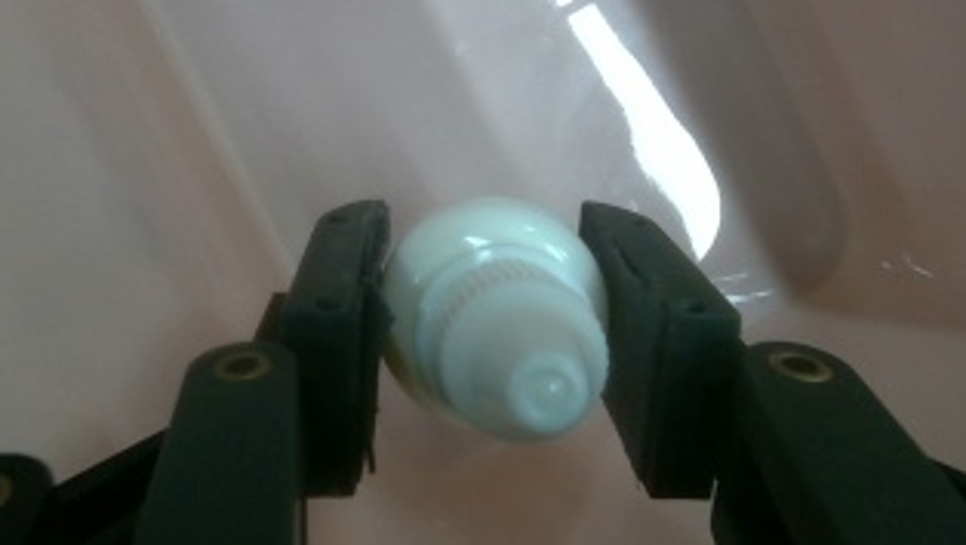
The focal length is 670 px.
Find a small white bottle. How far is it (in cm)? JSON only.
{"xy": [496, 315], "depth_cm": 7.5}
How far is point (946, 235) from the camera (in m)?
0.152
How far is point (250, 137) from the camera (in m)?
0.187
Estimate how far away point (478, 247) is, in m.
0.085
